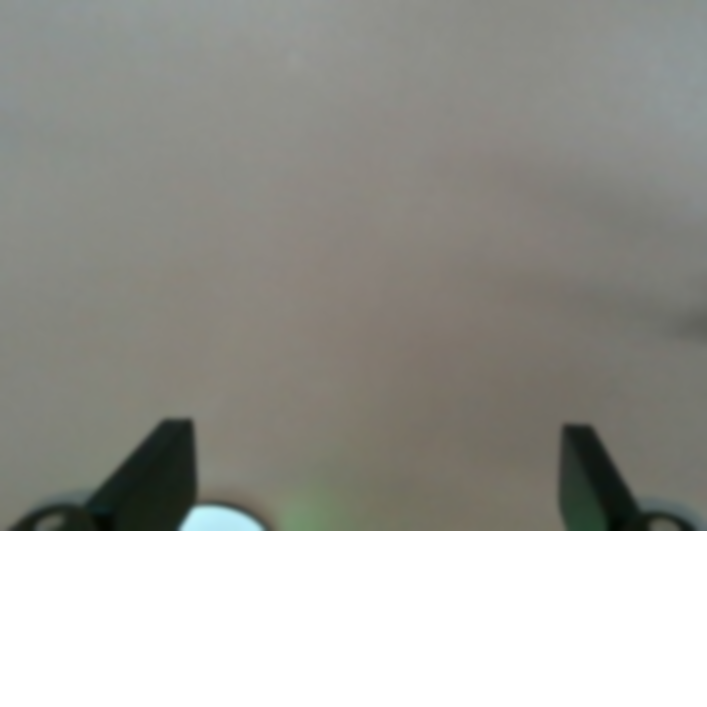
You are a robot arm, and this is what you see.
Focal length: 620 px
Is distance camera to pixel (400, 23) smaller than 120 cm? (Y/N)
Y
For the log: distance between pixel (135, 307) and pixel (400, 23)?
About 39.0 cm
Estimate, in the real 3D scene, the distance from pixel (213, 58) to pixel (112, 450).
About 44.3 cm
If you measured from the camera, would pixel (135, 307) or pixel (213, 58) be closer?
Pixel (213, 58)
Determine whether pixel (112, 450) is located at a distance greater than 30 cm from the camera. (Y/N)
Y
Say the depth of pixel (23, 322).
About 68.4 cm
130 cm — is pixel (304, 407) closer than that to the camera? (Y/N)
Y
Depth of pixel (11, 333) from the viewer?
About 69.0 cm
